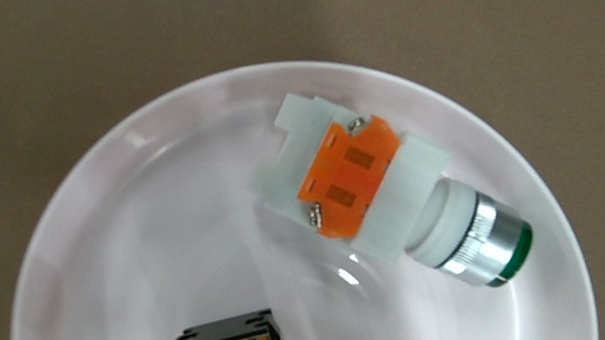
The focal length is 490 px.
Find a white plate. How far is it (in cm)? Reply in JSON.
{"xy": [155, 244], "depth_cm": 16.7}
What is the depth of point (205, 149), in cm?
16.1
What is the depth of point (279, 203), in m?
0.148
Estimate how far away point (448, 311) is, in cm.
16.4
